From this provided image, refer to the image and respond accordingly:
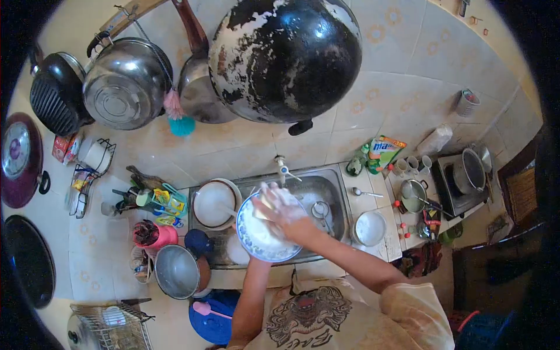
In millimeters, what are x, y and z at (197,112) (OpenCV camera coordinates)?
(-163, -134, 334)

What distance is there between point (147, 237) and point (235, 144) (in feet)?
1.914

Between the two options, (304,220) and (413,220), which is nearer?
(304,220)

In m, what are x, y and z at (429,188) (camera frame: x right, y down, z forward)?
(0.896, 0.070, 0.751)

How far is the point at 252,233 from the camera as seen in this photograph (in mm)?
472

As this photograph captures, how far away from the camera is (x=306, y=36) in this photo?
7.06 inches

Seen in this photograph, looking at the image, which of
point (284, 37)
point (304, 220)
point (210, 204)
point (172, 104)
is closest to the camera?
point (284, 37)

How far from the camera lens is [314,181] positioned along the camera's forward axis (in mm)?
864

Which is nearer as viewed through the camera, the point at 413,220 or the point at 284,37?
the point at 284,37

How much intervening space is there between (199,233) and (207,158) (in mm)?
292

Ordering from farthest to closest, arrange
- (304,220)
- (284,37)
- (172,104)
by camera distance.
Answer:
1. (304,220)
2. (172,104)
3. (284,37)

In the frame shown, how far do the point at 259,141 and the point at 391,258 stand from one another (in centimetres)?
72.8

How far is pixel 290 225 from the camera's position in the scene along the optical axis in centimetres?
43.1

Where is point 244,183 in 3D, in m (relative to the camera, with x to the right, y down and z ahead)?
(-0.144, 0.035, 0.822)

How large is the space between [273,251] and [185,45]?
535mm

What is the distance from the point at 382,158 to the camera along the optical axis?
0.732 metres

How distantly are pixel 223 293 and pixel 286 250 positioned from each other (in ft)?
2.659

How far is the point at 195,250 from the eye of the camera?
1.969ft

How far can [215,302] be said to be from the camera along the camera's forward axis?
3.047 ft

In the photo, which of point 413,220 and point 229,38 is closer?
point 229,38

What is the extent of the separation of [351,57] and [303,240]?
400 millimetres

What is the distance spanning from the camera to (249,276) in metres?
0.446

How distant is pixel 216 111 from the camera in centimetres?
33.5
